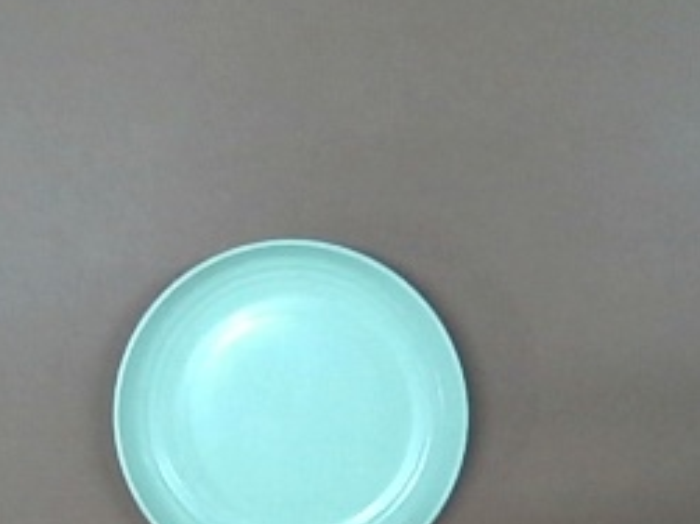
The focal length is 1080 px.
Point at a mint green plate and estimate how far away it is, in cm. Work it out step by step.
Location: (294, 411)
Opposite edges: (115, 415), (467, 415)
Apparent size = 467 - 115 = 352 px
True size ~ 19.8 cm
Distance = focal length * true size / apparent size = 1080 * 19.8 / 352 = 60.8 cm
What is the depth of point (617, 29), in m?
0.600
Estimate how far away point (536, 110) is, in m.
0.607
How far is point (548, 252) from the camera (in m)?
0.617
